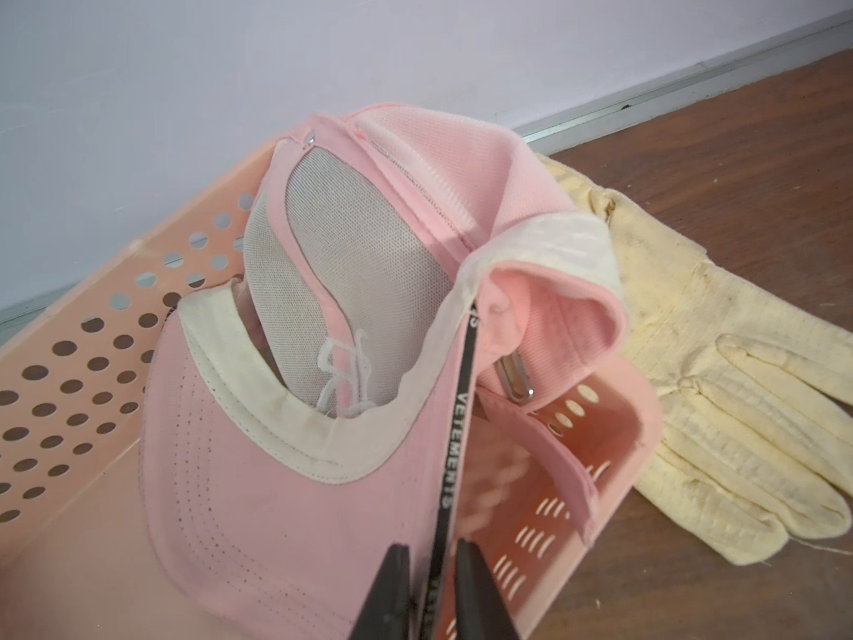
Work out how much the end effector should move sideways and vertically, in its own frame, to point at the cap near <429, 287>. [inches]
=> 0.1 in right, then 1.7 in up.
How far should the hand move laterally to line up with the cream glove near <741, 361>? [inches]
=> 6.4 in right.
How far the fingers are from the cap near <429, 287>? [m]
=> Approximately 0.086 m.
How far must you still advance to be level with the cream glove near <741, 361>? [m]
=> Approximately 0.099 m.
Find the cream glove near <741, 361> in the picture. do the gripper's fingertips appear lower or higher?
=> Lower.
